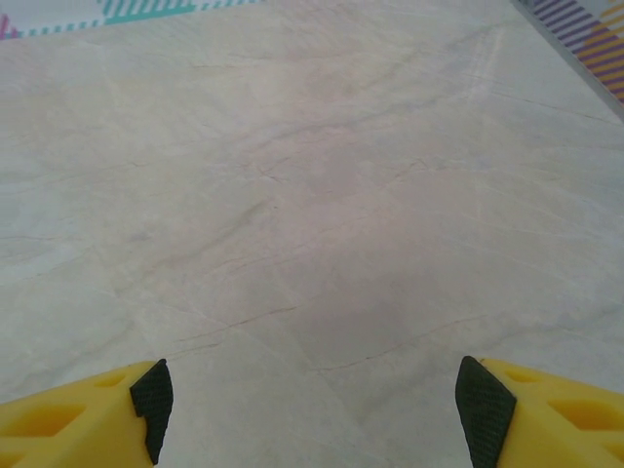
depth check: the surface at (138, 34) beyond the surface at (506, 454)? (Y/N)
Y
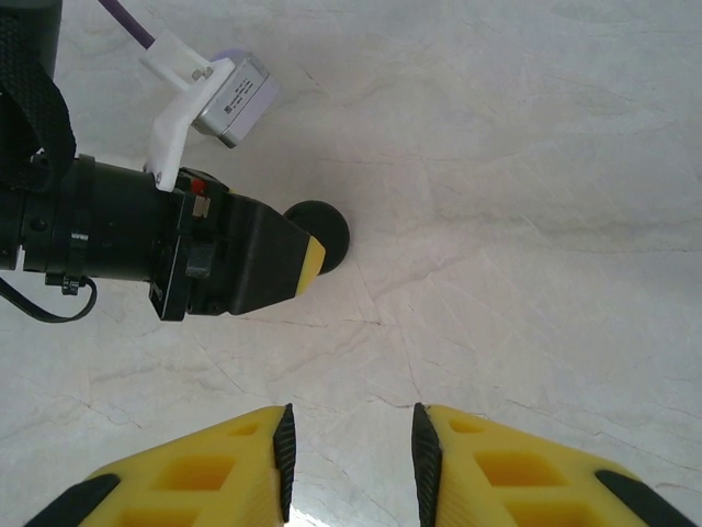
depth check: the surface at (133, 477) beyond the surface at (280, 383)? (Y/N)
N
